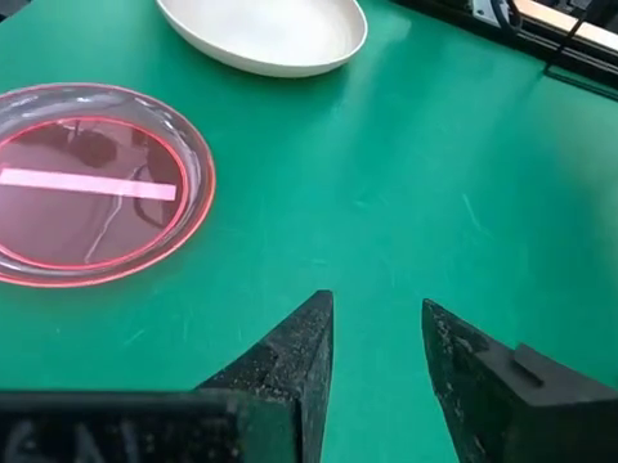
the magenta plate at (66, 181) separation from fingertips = 236 mm.
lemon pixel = Not in the image.
